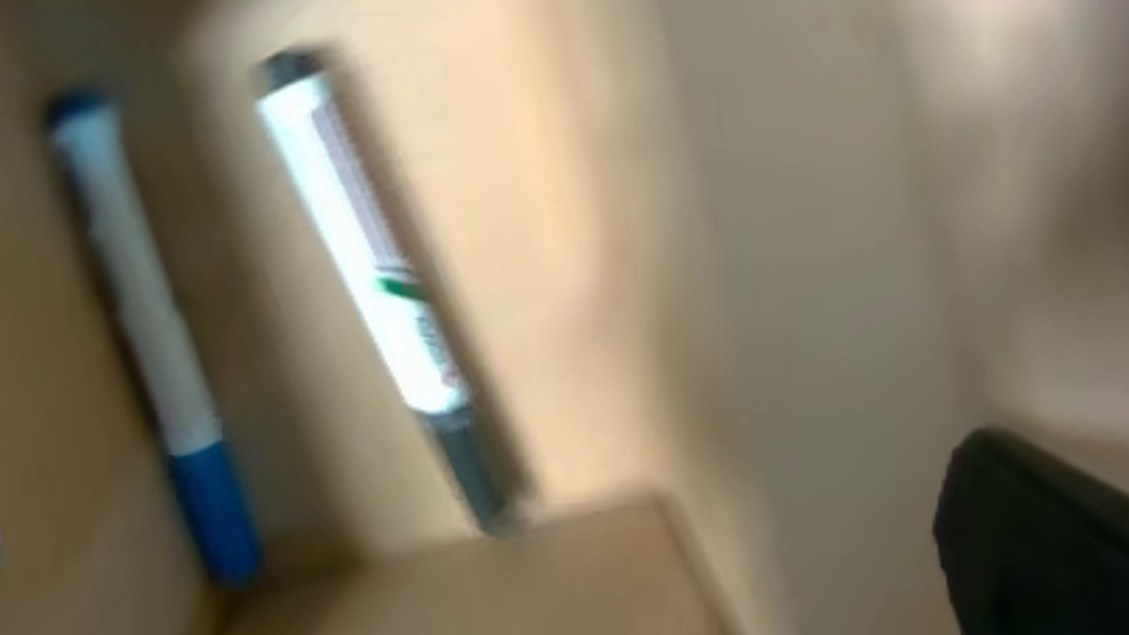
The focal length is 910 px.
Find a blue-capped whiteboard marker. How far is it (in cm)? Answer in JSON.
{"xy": [82, 113], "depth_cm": 22.8}
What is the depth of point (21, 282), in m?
0.200
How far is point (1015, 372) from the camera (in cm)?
23.9
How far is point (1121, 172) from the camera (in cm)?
22.8
